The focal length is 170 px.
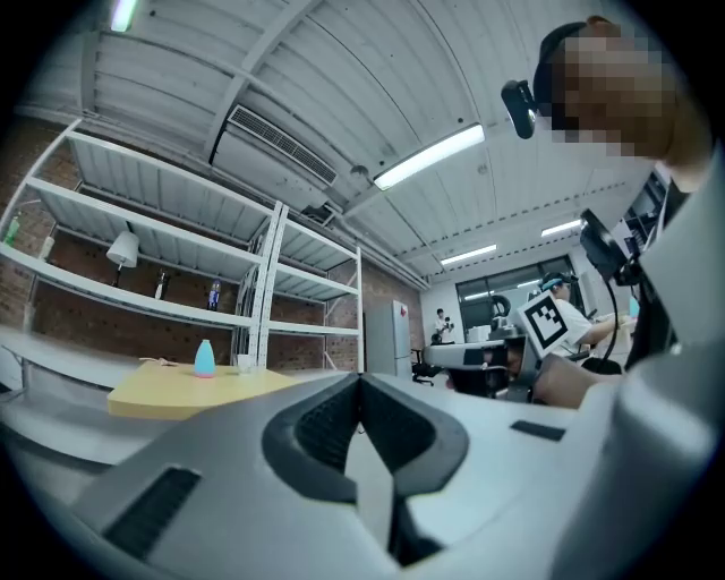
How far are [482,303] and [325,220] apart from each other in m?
4.622

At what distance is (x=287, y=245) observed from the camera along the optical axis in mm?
1622

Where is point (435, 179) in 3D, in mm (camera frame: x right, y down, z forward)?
(985, -1479, 1958)

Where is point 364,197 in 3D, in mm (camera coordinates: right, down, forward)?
(29, -1249, 2153)

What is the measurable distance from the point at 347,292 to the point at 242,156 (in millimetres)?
1758

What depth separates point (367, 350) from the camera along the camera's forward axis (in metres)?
2.553

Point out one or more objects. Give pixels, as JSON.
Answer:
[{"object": "container", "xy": [203, 358]}]

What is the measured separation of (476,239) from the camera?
292.0cm

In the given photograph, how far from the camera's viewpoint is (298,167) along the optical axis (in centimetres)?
153.7

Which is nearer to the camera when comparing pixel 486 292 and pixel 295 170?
pixel 295 170

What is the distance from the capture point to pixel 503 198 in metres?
2.110

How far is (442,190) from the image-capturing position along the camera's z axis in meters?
2.129

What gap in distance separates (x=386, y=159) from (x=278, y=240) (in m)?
1.577

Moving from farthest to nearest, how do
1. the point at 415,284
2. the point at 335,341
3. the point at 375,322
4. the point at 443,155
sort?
the point at 415,284 → the point at 375,322 → the point at 335,341 → the point at 443,155

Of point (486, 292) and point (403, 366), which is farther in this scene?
point (486, 292)

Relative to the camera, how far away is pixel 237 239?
56.49 inches

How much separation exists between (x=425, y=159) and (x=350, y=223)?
1653mm

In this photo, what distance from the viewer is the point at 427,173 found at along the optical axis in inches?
74.33
